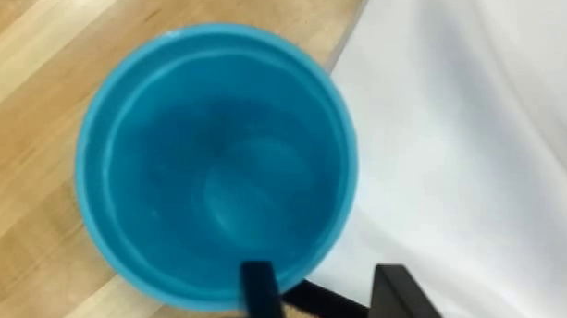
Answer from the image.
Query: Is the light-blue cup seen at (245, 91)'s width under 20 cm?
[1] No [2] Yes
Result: [2] Yes
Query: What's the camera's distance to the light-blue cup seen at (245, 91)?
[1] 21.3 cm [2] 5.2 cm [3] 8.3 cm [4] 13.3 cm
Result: [1] 21.3 cm
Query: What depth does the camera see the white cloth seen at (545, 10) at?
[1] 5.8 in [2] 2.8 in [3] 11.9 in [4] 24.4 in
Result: [3] 11.9 in
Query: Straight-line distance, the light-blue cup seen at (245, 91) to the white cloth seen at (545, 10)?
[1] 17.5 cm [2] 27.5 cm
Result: [1] 17.5 cm
